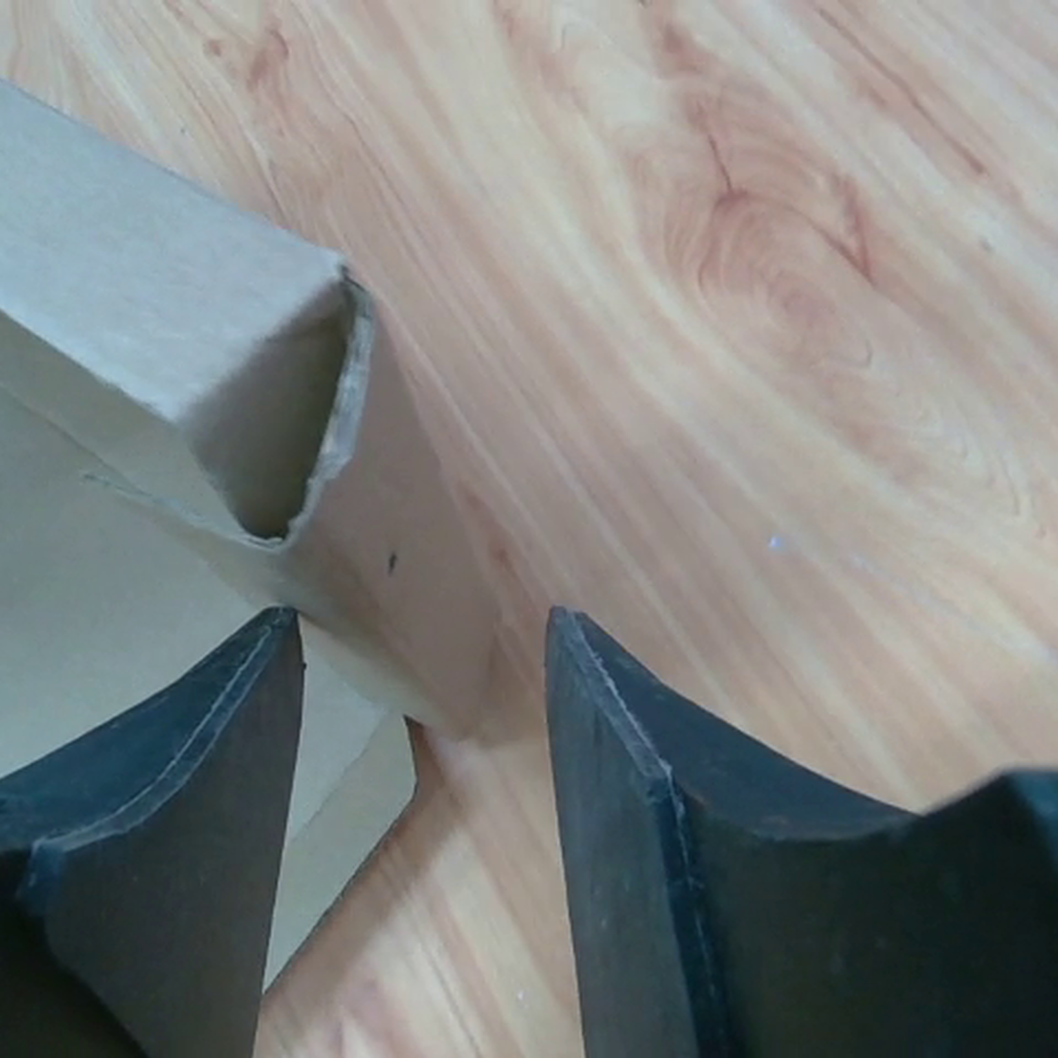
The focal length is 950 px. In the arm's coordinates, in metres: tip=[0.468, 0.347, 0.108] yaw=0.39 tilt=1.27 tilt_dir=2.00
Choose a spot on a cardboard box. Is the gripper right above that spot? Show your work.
Cardboard box: at (1, 497)
Where the gripper would land: (399, 659)
Error right in the picture ≈ -0.128 m
Error up in the picture ≈ 0.070 m
Picture right, in the arm's axes = (cos(yaw), sin(yaw)) = (cos(0.39), sin(0.39)) = (0.925, 0.380)
Picture up, in the arm's axes = (-sin(yaw), cos(yaw)) = (-0.380, 0.925)
Move = error right × picture right + error up × picture up = -0.128 × (0.925, 0.380) + 0.070 × (-0.380, 0.925) = (-0.145, 0.016) m
Target = tip + move = (0.468, 0.347) + (-0.145, 0.016) = (0.323, 0.363) m
Distance to move = √((-0.145)² + 0.016²) = 0.146 m
Lined up (within 0.02 m)? 0.146 ≥ 0.02, so no
